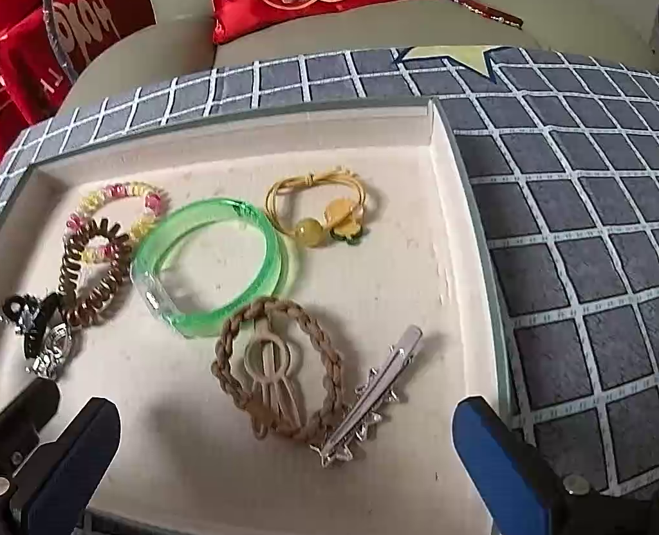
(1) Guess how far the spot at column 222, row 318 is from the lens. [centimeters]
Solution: 16 cm
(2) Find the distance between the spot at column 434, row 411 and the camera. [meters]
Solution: 0.15 m
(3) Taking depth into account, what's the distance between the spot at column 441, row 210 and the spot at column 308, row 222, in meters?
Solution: 0.07 m
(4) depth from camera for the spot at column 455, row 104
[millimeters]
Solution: 250 mm
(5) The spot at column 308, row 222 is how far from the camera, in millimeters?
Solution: 186 mm
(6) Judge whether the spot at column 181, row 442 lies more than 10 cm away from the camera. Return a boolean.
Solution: True
